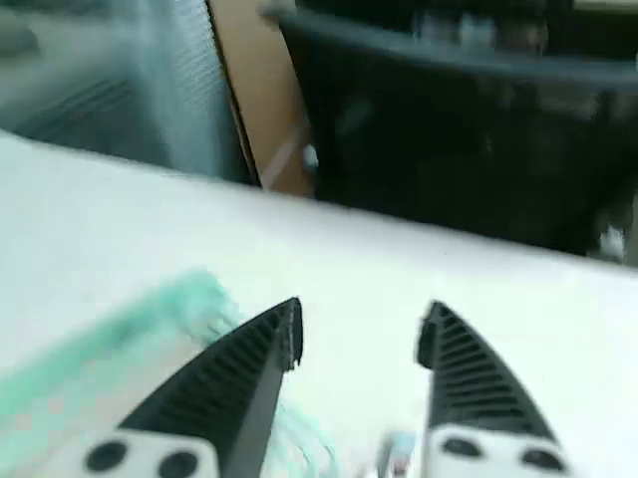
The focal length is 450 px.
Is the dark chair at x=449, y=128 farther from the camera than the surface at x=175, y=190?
No.
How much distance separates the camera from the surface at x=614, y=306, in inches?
About 16.7 in.
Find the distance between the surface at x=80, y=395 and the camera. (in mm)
About 367 mm.
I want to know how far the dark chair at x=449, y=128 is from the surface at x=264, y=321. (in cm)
About 40.9 cm.
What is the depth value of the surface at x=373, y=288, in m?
About 0.447 m.
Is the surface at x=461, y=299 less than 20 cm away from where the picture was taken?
No.
